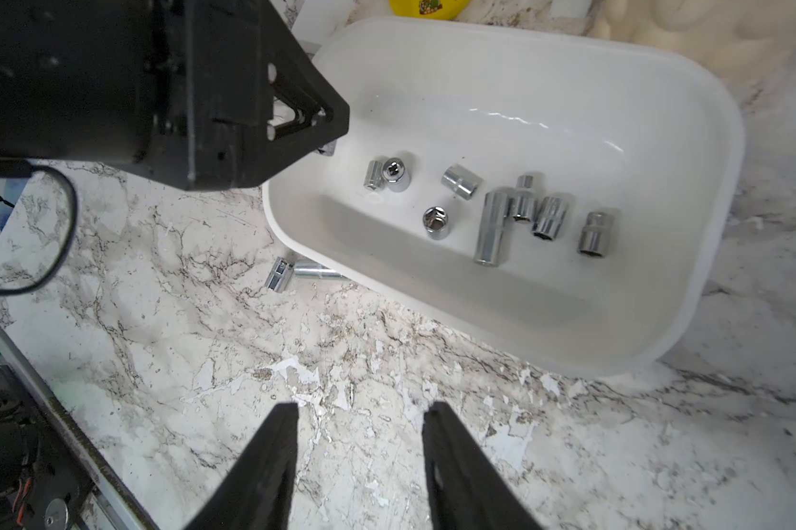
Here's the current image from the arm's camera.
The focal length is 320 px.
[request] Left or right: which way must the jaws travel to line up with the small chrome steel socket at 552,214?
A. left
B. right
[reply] B
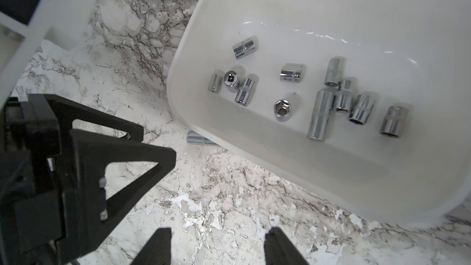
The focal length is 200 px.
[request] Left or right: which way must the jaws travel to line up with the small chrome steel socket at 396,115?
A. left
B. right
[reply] B
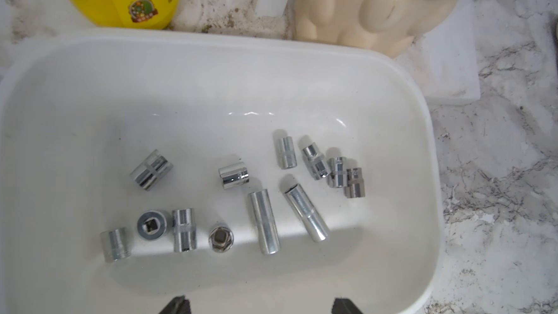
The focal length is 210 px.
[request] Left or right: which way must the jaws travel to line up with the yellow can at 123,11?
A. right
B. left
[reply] B
